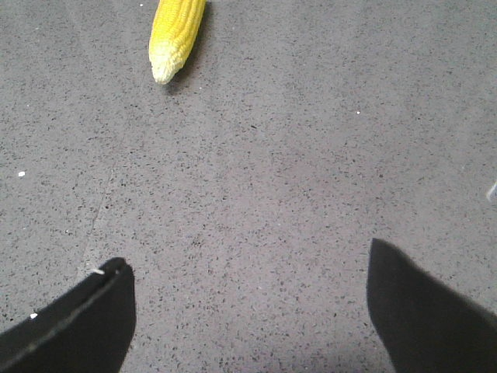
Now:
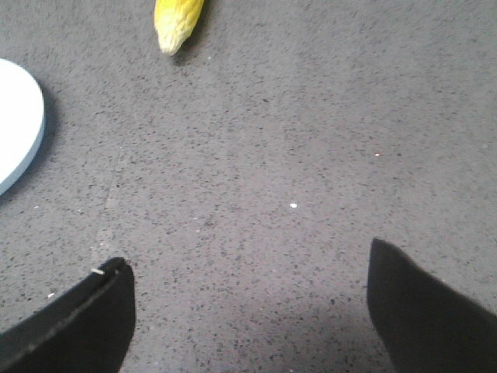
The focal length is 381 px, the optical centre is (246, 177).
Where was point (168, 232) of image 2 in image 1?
[155, 251]
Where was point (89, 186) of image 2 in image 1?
[78, 208]
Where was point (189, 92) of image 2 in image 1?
[180, 119]
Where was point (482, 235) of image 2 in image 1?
[464, 251]
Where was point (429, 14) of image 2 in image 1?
[406, 49]
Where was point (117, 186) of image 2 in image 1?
[106, 207]
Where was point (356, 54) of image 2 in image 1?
[339, 85]
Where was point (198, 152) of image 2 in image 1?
[187, 175]
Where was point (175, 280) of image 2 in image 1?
[160, 299]
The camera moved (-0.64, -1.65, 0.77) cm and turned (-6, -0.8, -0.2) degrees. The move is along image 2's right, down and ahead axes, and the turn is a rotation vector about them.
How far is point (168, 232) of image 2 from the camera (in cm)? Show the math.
Same point in image 1: (155, 251)
Lens distortion: small
Corrected for the turn = (155, 251) rotated by (6, 0.8, 0.2) degrees = (162, 210)
Shift in y = 210 - 232 = -22 px
Pixels from centre = 210 - 177 = 33 px
Depth = (focal length × move down - pixels from centre × move ahead) / shift = (381 × (-1.65) - 33 × 0.77) / (-22) = (-628.65 - 25.41) / (-22) = -654.06 / (-22) = 29.7 cm
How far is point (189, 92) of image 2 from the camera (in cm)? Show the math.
Same point in image 1: (180, 119)
Lens distortion: small
Corrected for the turn = (180, 119) rotated by (6, 0.8, 0.2) degrees = (184, 77)
Shift in y = 77 - 92 = -15 px
Pixels from centre = 77 - 177 = -100 px
Depth = (focal length × move down - pixels from centre × move ahead) / shift = (381 × (-1.65) - (-100) × 0.77) / (-15) = (-628.65 - (-77)) / (-15) = -551.65 / (-15) = 36.8 cm
